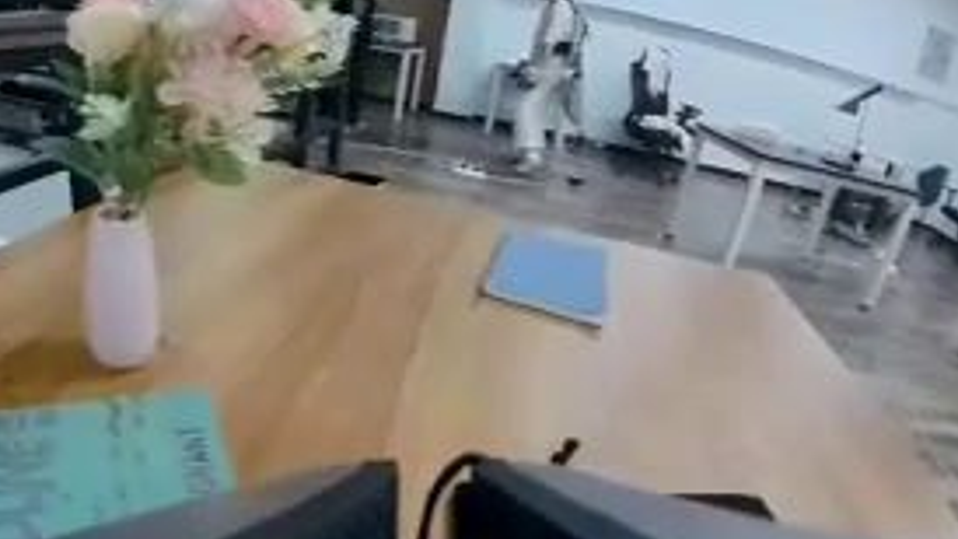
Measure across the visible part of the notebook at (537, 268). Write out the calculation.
Physical span: about 15.0 cm
Opposite edges: (494, 256), (608, 290)
Span in the image = sqrt((608 - 494)^2 + (290 - 256)^2) = 119 px
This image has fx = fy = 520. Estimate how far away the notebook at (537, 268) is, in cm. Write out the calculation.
Depth = focal length * physical span / span in the image = 520 * 15.0 / 119 = 65.5 cm
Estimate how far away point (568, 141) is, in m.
5.00
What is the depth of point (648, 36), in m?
4.56
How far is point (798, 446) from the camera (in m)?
0.40
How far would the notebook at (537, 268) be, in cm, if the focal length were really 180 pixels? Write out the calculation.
Depth = focal length * physical span / span in the image = 180 * 15.0 / 119 = 22.7 cm
